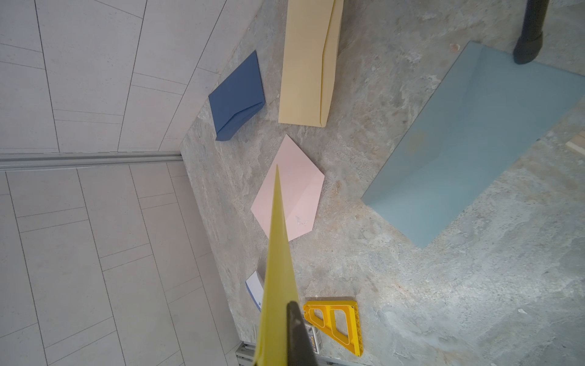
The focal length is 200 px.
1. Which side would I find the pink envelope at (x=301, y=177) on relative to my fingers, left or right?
Right
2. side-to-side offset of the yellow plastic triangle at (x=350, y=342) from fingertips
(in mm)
Right by 130 mm
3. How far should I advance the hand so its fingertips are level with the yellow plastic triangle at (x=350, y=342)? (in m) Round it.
0.18 m
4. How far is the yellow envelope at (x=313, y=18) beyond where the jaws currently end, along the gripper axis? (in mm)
385 mm
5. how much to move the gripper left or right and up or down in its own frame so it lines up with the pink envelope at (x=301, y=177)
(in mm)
Right by 35 mm and down by 75 mm
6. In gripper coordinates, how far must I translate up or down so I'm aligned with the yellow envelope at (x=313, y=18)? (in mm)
Up by 184 mm
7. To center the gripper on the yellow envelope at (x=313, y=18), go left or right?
Right
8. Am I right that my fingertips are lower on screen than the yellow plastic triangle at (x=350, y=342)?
No
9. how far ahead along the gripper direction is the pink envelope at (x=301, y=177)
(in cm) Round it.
34 cm
